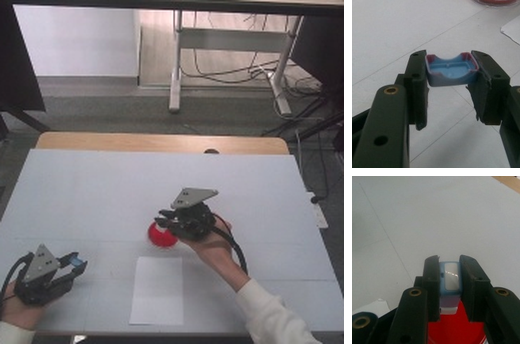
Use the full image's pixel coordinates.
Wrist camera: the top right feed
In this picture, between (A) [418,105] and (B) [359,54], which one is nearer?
(A) [418,105]

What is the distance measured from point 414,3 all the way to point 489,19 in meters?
0.10

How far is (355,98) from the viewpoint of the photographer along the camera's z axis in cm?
15.9

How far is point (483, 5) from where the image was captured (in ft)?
0.76

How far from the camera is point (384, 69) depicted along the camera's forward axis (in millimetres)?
177

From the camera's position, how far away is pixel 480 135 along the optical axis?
0.451 ft

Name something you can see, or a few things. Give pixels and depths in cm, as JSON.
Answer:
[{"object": "small blue cap", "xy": [451, 69], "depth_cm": 7.9}]

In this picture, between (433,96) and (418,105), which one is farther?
(433,96)

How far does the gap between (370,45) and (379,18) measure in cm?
4.9

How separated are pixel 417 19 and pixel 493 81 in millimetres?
184

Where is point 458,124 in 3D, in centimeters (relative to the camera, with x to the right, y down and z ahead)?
(1.9, 3.4, 14.3)

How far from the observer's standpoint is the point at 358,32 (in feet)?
0.69

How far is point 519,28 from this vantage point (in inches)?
7.96

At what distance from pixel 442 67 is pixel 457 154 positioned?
0.262 feet

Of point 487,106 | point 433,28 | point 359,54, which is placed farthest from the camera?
point 433,28

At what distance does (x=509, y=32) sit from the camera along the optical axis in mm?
199

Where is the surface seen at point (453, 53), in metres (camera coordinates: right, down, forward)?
(0.019, -0.033, 0.185)

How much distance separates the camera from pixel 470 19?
0.22m
